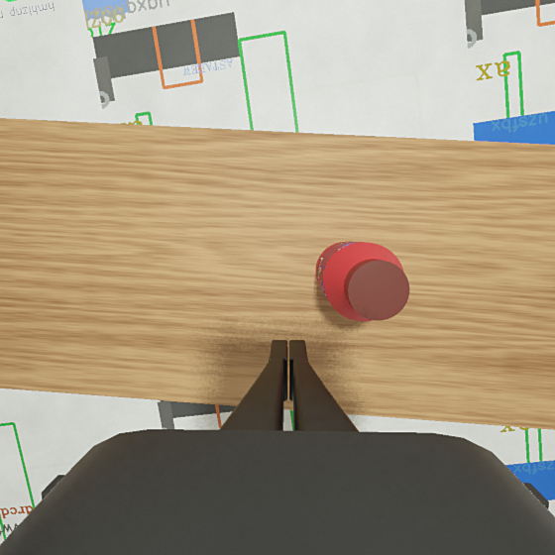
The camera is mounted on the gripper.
Which way and how far, horizontally and vertically, to line the fingers up with the bottle?
[A] right: 0.036 m / down: 0.037 m [B] right: 0.036 m / up: 0.037 m [C] left: 0.036 m / up: 0.037 m [D] left: 0.036 m / down: 0.037 m
B

How far does the TCP still need to travel forward to reach the level of the spot at pixel [310, 152]?
[A] 0.038 m [B] 0.078 m [C] 0.111 m [D] 0.055 m
C

How far does the arm still need to advance before the fingertips are even with the bottle?
0.009 m

Distance and direction, both horizontal and vertical, from the gripper's aim to the spot at pixel [461, 379]?
[A] left: 0.141 m / up: 0.057 m [B] right: 0.141 m / up: 0.057 m [C] left: 0.141 m / down: 0.057 m [D] right: 0.141 m / down: 0.057 m
D

Which way and how far, horizontally and vertically, to line the fingers up with the spot at pixel [310, 152]?
[A] right: 0.017 m / down: 0.122 m [B] right: 0.017 m / up: 0.122 m
B

